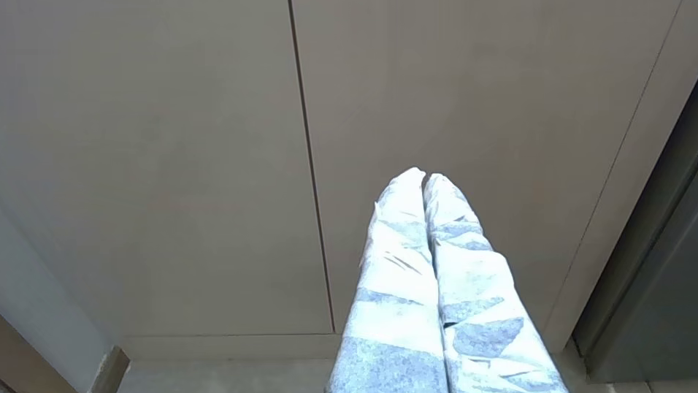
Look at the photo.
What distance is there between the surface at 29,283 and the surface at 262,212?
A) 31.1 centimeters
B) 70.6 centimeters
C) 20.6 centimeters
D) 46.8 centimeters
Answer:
D
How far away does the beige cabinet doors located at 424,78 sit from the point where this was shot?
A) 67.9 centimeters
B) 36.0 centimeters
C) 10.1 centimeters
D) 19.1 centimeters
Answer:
A
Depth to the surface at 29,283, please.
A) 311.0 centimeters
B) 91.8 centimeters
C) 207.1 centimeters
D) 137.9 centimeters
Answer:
B
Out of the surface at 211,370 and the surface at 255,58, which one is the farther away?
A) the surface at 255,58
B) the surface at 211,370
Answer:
B
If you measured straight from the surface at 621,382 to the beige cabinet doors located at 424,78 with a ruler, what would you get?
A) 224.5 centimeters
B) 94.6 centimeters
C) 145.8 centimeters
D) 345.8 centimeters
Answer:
B
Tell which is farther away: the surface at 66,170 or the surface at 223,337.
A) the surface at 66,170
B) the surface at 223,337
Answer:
B
